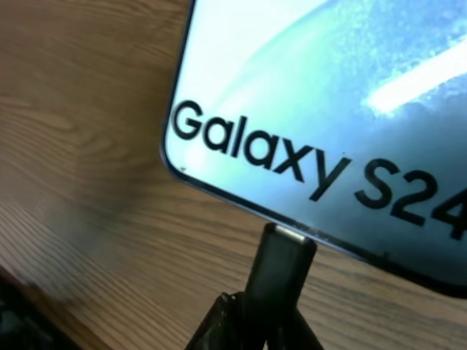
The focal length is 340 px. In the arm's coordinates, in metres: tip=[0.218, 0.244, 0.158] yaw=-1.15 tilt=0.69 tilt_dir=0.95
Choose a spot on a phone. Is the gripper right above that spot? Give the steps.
Phone: pixel (383, 120)
Where the gripper would land: (353, 271)
Gap right in the image ≈ 0.035 m
Gap up in the image ≈ 0.041 m
Image right, in the arm's axes = (cos(yaw), sin(yaw)) = (cos(-1.15), sin(-1.15)) = (0.408, -0.913)
Image up, in the arm's axes = (-sin(yaw), cos(yaw)) = (0.913, 0.408)
Move = gap right * image right + gap up * image up = 0.035 * (0.408, -0.913) + 0.041 * (0.913, 0.408) = (0.052, -0.015) m
Target = tip + move = (0.218, 0.244) + (0.052, -0.015) = (0.270, 0.229) m
Length of the move = sqrt(0.052^2 + (-0.015)^2) = 0.054 m
Lined up (within 0.02 m)? 0.054 >= 0.02, so no
